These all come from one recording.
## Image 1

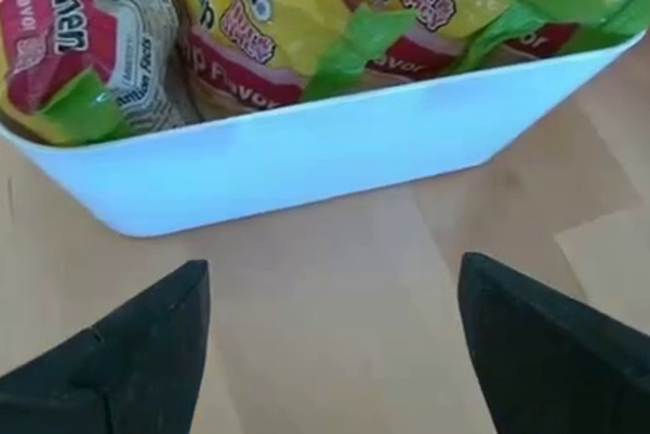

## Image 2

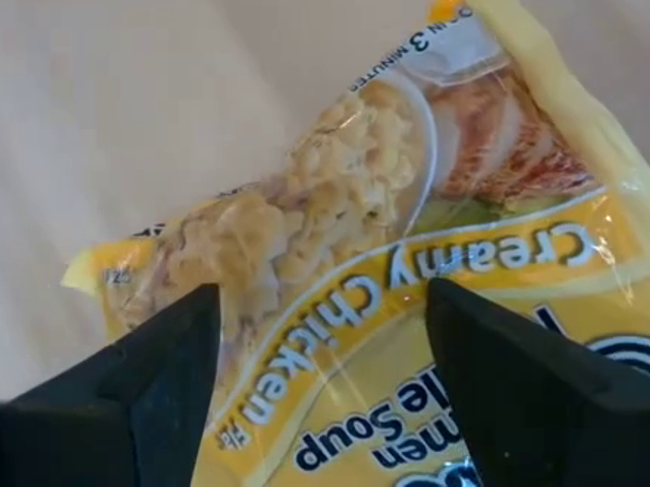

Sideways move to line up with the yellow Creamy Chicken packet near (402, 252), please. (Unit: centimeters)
right by 1.5cm

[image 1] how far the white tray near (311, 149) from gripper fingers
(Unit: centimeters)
6.2cm

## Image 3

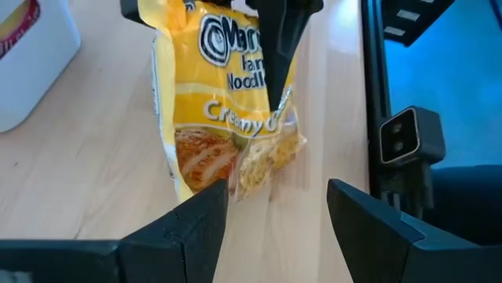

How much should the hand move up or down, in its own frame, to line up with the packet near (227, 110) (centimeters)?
up by 2.7cm

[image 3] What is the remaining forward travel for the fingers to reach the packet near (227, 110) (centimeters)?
3.2cm

